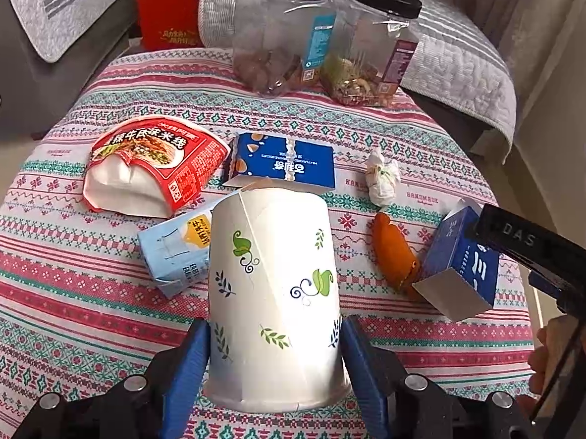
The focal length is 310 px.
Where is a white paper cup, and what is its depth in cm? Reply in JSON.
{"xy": [273, 303], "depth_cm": 10.0}
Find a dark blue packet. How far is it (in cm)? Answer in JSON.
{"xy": [283, 161], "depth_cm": 28.1}
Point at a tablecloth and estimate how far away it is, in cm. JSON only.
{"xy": [84, 299], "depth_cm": 21.9}
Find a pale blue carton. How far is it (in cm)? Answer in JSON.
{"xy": [179, 251], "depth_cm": 20.9}
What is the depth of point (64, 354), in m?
0.196
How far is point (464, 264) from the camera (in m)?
0.208
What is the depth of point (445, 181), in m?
0.328
